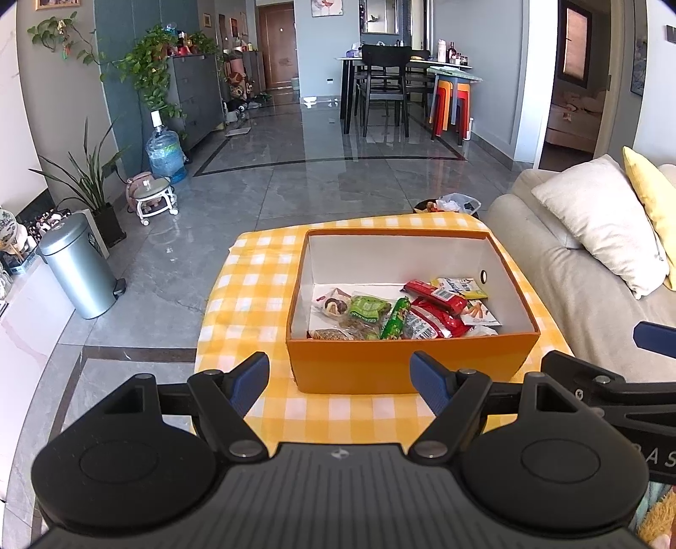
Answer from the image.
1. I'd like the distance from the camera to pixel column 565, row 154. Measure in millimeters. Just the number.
2507
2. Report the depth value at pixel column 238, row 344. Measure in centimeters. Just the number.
46.1
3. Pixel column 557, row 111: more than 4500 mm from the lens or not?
no
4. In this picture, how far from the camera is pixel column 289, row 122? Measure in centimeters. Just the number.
319.9
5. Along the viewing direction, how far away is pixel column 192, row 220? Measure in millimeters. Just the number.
1600
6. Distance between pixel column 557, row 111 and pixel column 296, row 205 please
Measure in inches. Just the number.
112.6
